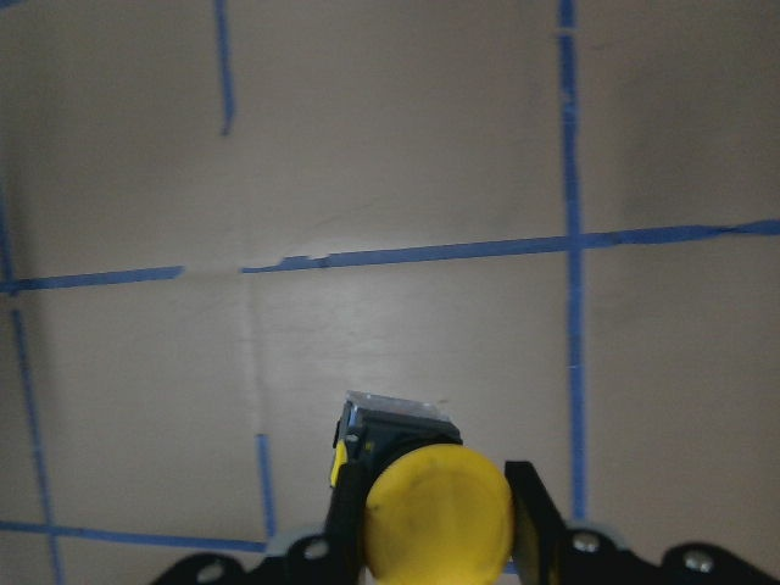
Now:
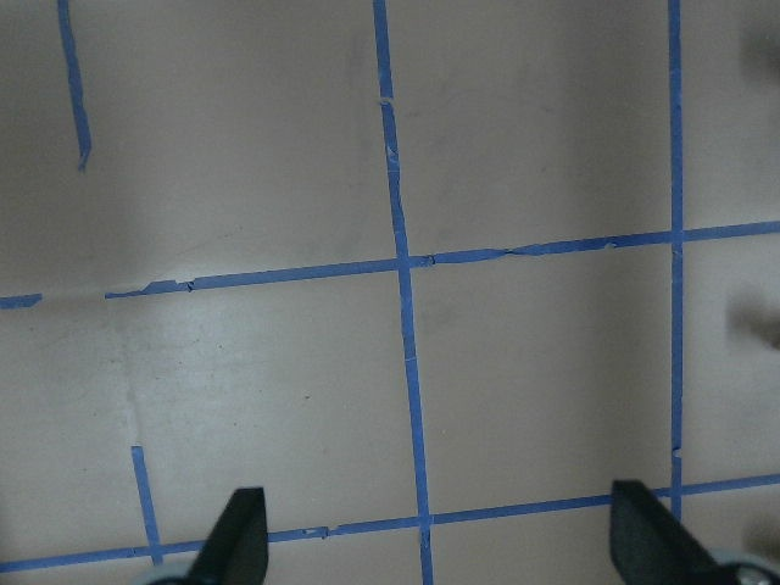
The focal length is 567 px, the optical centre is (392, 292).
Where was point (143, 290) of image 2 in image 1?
[277, 266]
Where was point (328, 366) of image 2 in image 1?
[473, 366]
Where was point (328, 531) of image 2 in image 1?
hidden
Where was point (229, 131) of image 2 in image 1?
[373, 85]
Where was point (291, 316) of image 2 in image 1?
[432, 302]
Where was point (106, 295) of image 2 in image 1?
[242, 270]
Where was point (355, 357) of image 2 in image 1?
[506, 358]
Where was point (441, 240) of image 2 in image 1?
[628, 214]
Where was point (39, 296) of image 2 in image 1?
[179, 269]
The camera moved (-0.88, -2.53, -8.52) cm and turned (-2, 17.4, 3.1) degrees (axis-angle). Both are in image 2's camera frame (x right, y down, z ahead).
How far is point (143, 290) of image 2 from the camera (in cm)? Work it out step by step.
Same point in image 1: (277, 266)
Lens distortion: small
With the camera's turn undone = (277, 266) rotated by (2, -17.4, -3.1) degrees = (77, 254)
Disparity in x = 77 - 143 = -66 px
Pixels from centre = 77 - 392 = -315 px
Depth = (focal length · move right - pixels from centre · move ahead) / disparity = (567 · (-0.88) - (-315) · (-8.52)) / (-66) = (-498.96 - 2683.8) / (-66) = -3182.76 / (-66) = 48.2 cm
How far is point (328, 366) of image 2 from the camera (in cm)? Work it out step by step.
Same point in image 1: (473, 366)
Lens distortion: small
With the camera's turn undone = (473, 366) rotated by (2, -17.4, -3.1) degrees = (303, 346)
Disparity in x = 303 - 328 = -25 px
Pixels from centre = 303 - 392 = -89 px
Depth = (focal length · move right - pixels from centre · move ahead) / disparity = (567 · (-0.88) - (-89) · (-8.52)) / (-25) = (-498.96 - 758.28) / (-25) = -1257.24 / (-25) = 50.3 cm
